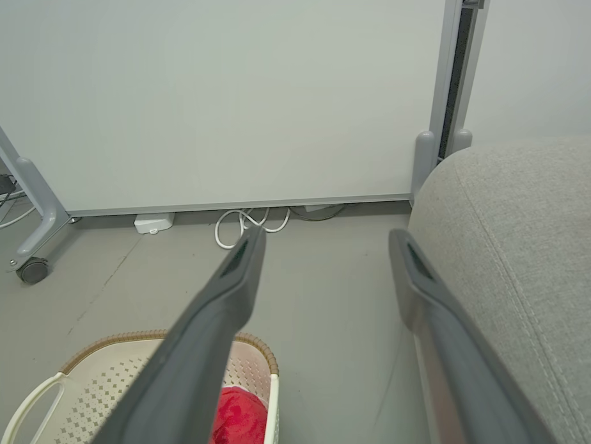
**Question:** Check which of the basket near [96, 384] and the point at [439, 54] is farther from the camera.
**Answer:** the point at [439, 54]

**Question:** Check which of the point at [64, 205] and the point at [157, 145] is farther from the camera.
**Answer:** the point at [64, 205]

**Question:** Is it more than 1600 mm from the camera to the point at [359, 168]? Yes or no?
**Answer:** no

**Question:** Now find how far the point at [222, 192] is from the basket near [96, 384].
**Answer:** 471 mm

